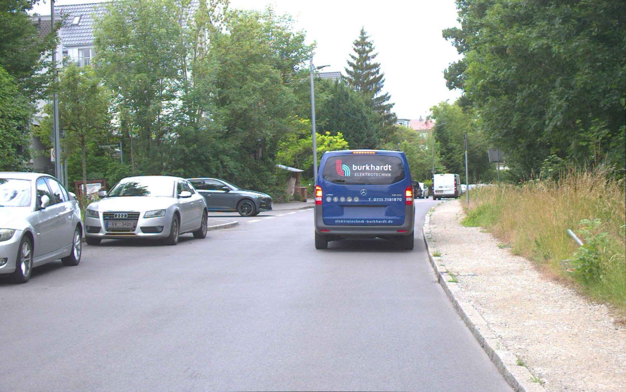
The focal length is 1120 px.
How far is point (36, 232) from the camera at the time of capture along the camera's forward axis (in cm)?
1432

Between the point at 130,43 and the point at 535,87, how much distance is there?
20.7 m

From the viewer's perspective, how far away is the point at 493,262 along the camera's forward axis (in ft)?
55.3

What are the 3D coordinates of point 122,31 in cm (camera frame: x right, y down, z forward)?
(-841, -710, 4996)

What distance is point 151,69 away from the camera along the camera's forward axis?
5129 cm

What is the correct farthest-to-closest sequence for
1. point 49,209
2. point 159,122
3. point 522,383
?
point 159,122 > point 49,209 > point 522,383

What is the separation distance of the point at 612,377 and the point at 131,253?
13.2m

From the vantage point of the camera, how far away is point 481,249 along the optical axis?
20.0m

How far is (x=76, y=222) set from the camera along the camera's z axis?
16282 millimetres

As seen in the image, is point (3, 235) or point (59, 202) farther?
point (59, 202)

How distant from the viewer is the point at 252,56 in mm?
56110

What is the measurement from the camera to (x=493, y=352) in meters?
9.34

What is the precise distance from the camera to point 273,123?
54507 mm

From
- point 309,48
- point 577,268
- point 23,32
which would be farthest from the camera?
point 309,48

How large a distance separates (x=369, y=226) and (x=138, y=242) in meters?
5.72

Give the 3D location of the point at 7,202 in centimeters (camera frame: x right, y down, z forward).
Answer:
(-463, 16, 1708)

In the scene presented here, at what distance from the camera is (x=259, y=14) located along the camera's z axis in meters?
62.3

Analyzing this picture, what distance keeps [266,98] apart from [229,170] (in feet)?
12.8

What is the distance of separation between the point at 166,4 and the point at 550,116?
2102 centimetres

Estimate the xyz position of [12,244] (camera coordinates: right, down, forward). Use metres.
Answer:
(-3.73, 0.64, 13.93)

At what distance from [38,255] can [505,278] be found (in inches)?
242

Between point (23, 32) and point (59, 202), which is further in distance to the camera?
point (23, 32)

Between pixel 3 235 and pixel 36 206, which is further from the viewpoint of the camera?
pixel 36 206
